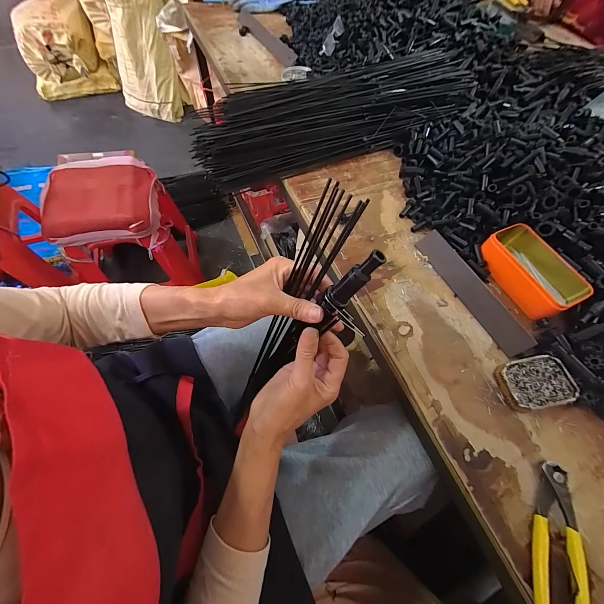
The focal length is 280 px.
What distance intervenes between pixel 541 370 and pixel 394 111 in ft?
1.705

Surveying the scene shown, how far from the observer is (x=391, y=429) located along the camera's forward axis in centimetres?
39.5

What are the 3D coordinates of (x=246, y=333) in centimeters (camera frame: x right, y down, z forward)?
(-9.2, 5.1, 45.7)

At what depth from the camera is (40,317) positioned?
29.4cm

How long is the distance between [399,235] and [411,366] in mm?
231

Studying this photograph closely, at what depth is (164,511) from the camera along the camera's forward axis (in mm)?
345

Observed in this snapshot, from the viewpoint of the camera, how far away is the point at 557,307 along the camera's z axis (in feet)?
1.244

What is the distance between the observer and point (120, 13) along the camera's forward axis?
1326 millimetres

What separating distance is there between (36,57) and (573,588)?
103.97 inches

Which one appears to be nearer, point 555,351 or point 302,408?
point 302,408

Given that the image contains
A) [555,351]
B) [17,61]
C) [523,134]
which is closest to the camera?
[555,351]

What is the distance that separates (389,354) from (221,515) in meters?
0.272

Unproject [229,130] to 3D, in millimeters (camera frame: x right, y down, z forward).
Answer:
(-134, -317, 512)

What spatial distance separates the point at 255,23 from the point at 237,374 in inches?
37.49

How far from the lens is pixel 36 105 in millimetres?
1650

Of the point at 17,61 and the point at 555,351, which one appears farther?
the point at 17,61

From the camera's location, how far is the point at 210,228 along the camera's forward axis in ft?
4.462

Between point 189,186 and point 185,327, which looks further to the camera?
point 189,186

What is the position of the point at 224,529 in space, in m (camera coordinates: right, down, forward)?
(-0.079, 0.231, 0.282)

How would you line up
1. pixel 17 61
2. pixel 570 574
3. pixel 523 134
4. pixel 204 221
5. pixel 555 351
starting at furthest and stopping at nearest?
pixel 17 61 > pixel 204 221 > pixel 523 134 > pixel 555 351 > pixel 570 574

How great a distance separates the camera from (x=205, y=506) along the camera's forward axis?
1.196 feet

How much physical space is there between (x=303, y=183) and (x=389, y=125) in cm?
21.6

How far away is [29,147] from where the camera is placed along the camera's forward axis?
1.516m
